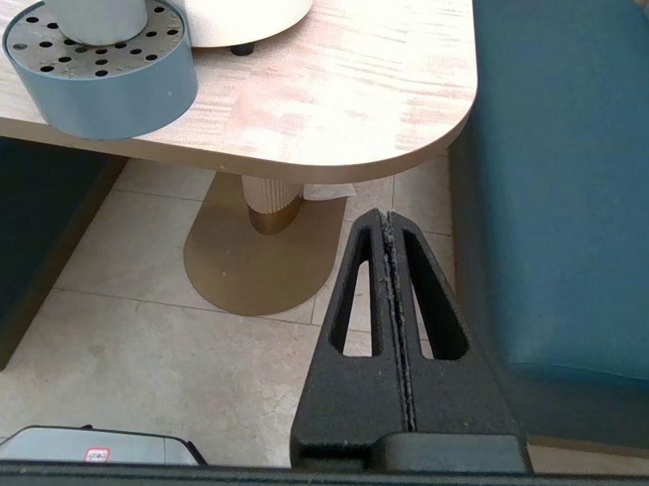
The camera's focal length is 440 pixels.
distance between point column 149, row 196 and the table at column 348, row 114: 98.7cm
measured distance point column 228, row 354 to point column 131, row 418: 21.9cm
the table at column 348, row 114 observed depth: 34.8cm
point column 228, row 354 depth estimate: 95.2cm
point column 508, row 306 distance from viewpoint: 63.8cm
